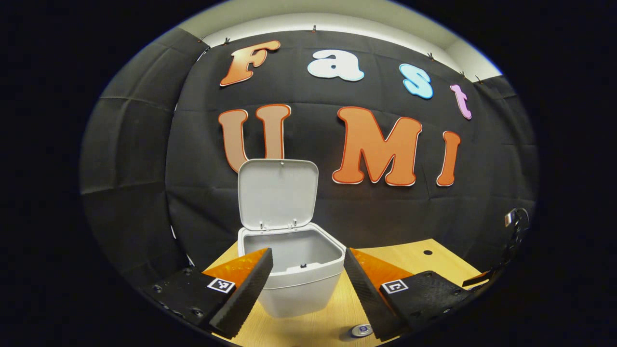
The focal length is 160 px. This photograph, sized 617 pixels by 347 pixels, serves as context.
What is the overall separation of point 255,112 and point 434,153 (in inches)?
30.50

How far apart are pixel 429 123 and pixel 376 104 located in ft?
0.91

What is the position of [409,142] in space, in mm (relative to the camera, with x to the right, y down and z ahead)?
(406, -158, 512)

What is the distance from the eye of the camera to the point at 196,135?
53.5cm

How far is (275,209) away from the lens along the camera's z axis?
393 mm

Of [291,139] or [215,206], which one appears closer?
[291,139]

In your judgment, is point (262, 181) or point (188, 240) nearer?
point (262, 181)

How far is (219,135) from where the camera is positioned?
55.8 centimetres

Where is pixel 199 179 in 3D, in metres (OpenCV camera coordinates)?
(-0.496, 0.007, 0.579)

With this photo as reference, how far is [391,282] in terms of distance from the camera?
6.6 cm

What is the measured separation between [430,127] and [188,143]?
108.9 cm

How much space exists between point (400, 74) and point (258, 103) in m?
0.67

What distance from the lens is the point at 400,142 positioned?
51.5 centimetres

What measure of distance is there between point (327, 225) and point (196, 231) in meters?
0.69

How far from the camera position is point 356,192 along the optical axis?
58.9 cm

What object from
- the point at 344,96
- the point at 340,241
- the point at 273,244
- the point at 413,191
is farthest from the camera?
the point at 340,241

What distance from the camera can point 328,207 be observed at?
61.6 cm

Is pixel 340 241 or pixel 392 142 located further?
pixel 340 241

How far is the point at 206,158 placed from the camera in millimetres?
576

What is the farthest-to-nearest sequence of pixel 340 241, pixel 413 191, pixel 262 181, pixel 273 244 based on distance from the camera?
pixel 340 241 → pixel 413 191 → pixel 273 244 → pixel 262 181

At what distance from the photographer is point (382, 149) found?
527mm

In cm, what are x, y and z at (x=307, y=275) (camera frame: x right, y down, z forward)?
(-0.2, 19.0, 21.4)

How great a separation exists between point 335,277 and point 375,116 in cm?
59.1
